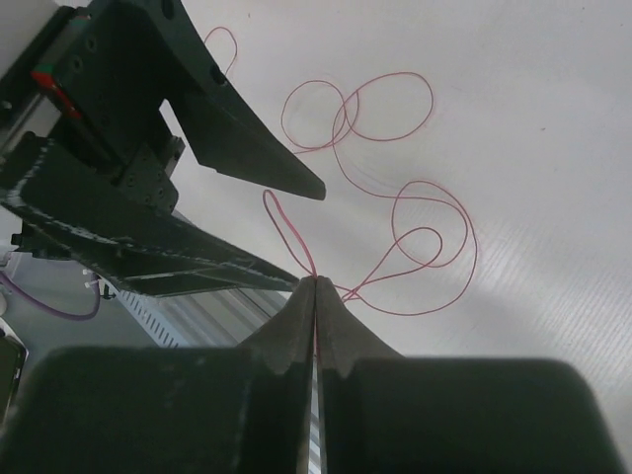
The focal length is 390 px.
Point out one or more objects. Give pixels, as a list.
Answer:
- thin red cable (434, 212)

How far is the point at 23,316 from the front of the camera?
0.710 metres

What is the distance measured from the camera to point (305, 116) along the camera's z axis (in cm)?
43.4

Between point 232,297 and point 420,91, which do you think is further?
point 232,297

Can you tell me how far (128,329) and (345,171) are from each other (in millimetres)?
392

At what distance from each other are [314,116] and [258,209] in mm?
125

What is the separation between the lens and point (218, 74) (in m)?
0.170

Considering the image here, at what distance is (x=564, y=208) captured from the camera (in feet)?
0.993

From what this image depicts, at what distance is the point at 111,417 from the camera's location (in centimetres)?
3.0

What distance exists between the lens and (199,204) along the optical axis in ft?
1.651

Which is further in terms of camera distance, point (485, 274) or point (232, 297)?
point (232, 297)

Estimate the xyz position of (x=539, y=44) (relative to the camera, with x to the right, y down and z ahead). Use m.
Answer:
(0.189, -0.168, 0.324)

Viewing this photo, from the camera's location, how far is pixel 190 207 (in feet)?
1.682

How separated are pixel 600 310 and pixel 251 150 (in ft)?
0.918

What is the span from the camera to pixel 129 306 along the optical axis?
0.554 metres

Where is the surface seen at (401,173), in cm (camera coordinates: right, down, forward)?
(8.1, -6.7, 37.2)

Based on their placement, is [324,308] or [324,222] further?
[324,222]

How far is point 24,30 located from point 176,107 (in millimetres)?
66
